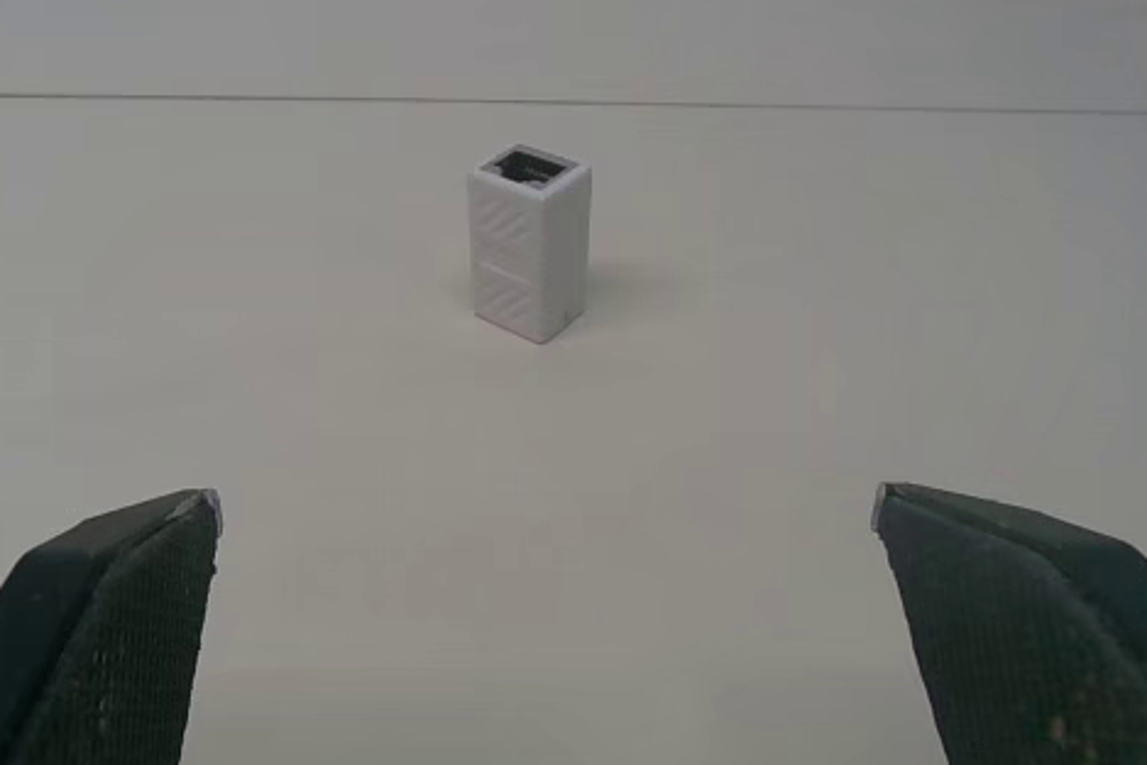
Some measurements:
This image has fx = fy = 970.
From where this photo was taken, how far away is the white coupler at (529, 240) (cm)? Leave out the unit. 20.5
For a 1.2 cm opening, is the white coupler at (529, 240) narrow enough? No.
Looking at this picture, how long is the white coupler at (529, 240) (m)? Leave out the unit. 0.043
